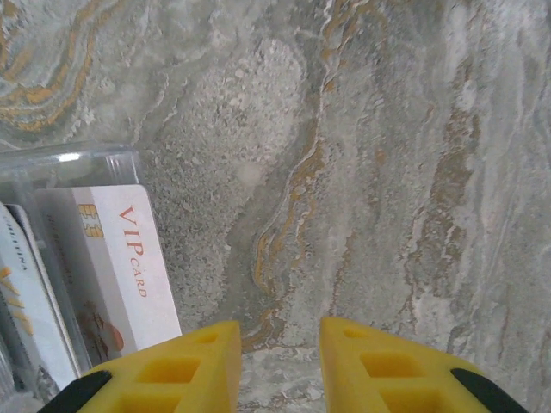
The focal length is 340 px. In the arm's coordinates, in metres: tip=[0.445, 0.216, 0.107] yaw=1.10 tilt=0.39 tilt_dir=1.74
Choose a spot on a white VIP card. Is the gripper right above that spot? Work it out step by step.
White VIP card: at (102, 225)
Spot straight below the gripper: (226, 242)
Error right in the image ≈ -0.048 m
Error up in the image ≈ 0.027 m
Image right, in the arm's axes = (cos(yaw), sin(yaw)) = (cos(1.10), sin(1.10)) = (0.454, 0.891)
Image up, in the arm's axes = (-sin(yaw), cos(yaw)) = (-0.891, 0.454)
Move = error right × image right + error up × image up = -0.048 × (0.454, 0.891) + 0.027 × (-0.891, 0.454) = (-0.046, -0.031) m
New position = tip + move = (0.445, 0.216) + (-0.046, -0.031) = (0.399, 0.185) m
Distance to move = √((-0.046)² + (-0.031)²) = 0.055 m
Lined up (within 0.02 m)? 0.055 ≥ 0.02, so no
